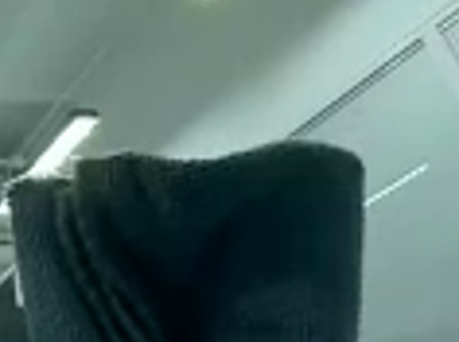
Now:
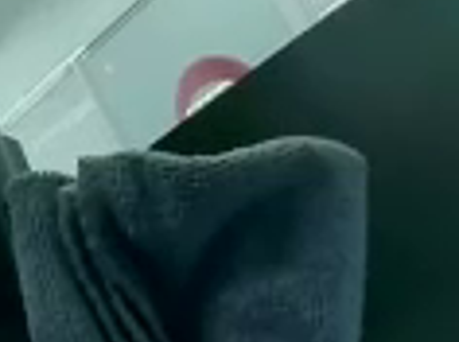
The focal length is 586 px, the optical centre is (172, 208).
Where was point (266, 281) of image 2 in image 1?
moved
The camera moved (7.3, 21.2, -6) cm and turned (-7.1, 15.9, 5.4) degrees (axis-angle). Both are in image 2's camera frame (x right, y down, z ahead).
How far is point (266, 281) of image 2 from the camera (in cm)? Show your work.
Same point in image 1: it moved, so can't triangulate
Depth ≈ 10.5 cm
